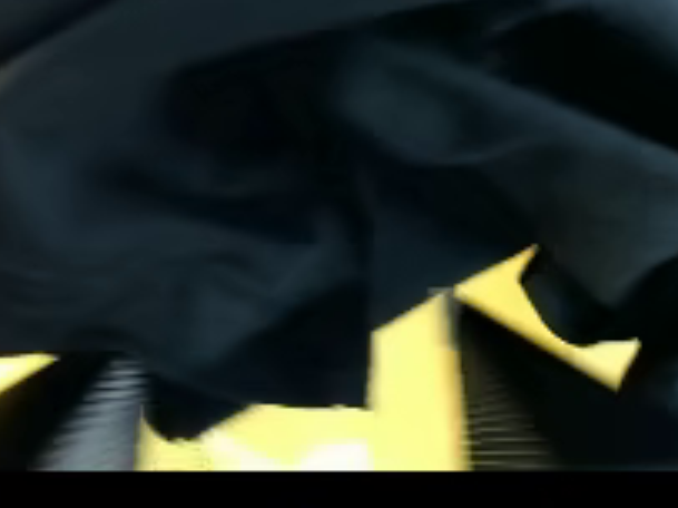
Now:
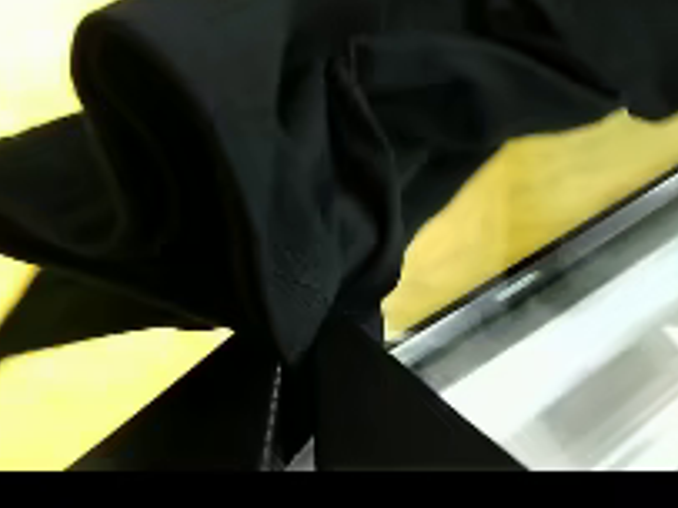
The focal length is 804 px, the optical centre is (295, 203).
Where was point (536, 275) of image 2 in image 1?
out of view
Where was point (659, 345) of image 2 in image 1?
out of view
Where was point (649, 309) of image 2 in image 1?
out of view
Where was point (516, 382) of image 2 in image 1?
out of view
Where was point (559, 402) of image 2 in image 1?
out of view
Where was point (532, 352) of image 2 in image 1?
out of view
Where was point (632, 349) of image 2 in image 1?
out of view
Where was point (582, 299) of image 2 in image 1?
out of view
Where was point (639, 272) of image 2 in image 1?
out of view
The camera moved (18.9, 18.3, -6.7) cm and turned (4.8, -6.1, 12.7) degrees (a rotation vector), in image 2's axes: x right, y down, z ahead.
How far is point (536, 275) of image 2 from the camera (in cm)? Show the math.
Same point in image 1: out of view, so can't triangulate
Estimated depth ~ 43.4 cm
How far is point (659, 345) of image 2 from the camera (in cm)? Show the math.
Same point in image 1: out of view, so can't triangulate
Estimated depth ~ 47.4 cm
